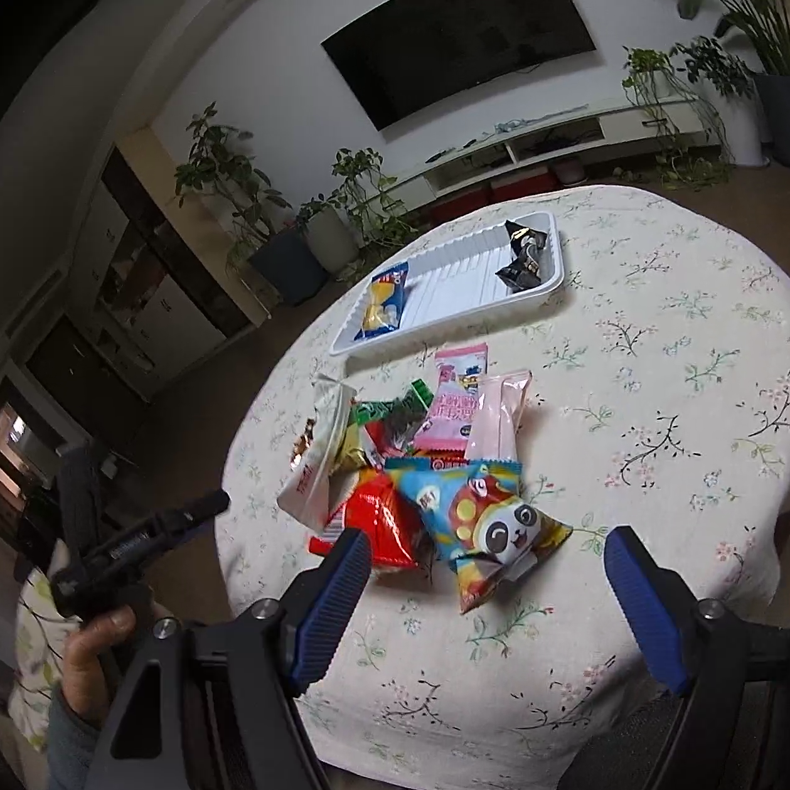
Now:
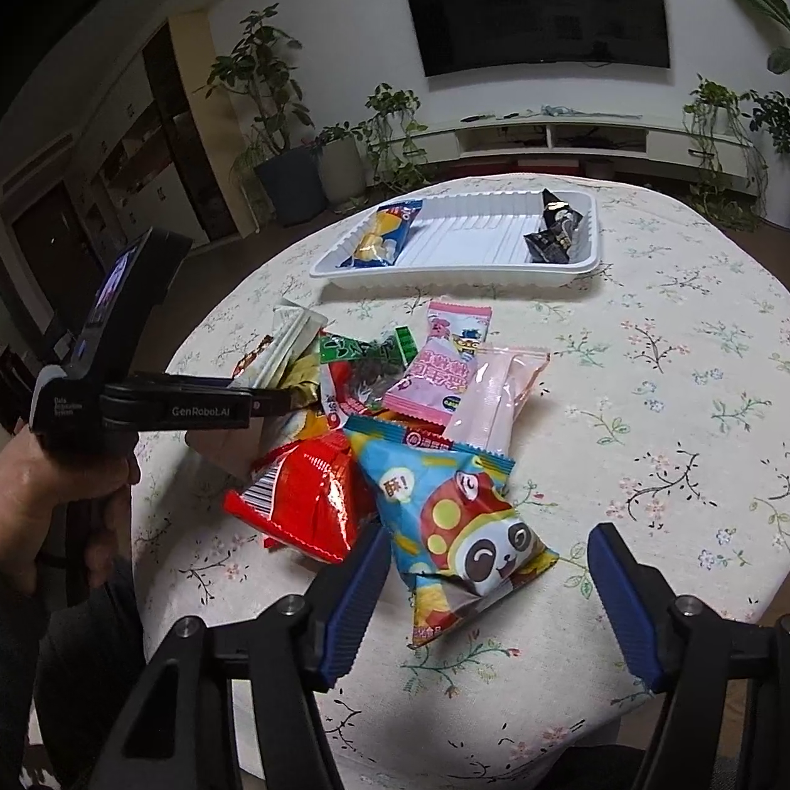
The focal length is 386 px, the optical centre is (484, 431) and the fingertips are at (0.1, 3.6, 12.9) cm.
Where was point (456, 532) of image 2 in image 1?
[475, 521]
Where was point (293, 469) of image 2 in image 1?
[354, 507]
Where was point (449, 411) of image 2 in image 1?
[466, 438]
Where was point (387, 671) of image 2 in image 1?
[455, 646]
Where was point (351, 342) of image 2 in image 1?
[378, 404]
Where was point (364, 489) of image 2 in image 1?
[409, 509]
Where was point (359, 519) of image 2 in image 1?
[407, 531]
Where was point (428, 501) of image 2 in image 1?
[452, 504]
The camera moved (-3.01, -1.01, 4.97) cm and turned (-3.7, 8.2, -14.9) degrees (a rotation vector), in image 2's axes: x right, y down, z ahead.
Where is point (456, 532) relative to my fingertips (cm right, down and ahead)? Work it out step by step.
In image 1: (475, 521)
Lens distortion: small
Without the rotation = (475, 521) rotated by (3.7, -8.2, 14.9) degrees = (400, 484)
Parallax in x = 400 - 456 = -56 px
Pixels from centre = 400 - 484 = -84 px
Depth = (focal length × move right - pixels from centre × move ahead) / parallax = (386 × (-3.01) - (-84) × 4.97) / (-56) = (-1161.86 - (-417.48)) / (-56) = -744.38 / (-56) = 13.3 cm
Right of the camera = (x - centre x) × depth / focal length = (456 - 484) × 13.3 / 386 = -1.0 cm
Down from the camera = (y - centre y) × depth / focal length = (532 - 431) × 13.3 / 386 = 3.5 cm
Offset = (right, down, depth) - fingertips = (-1.0, 3.5, 13.3) - (0.1, 3.6, 12.9) = (-1.1, -0.1, 0.4) cm
Between the fingers? yes
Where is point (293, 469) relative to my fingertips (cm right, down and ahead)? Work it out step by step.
In image 1: (354, 507)
Lens distortion: large, but it mostly cancels out here
Without the rotation = (354, 507) rotated by (3.7, -8.2, 14.9) degrees = (278, 440)
Parallax in y = 440 - 469 = -29 px
Pixels from centre = 440 - 431 = 9 px
Depth = (focal length × move down - pixels from centre × move ahead) / parallax = (386 × (-1.01) - 9 × 4.97) / (-29) = (-389.86 - 44.73) / (-29) = -434.59 / (-29) = 15.0 cm
Right of the camera ≈ -8.2 cm
Down from the camera ≈ 1.6 cm
Offset = (right, down, depth) - fingertips = (-8.2, 1.6, 15.0) - (0.1, 3.6, 12.9) = (-8.3, -2.0, 2.1) cm
Between the fingers? no
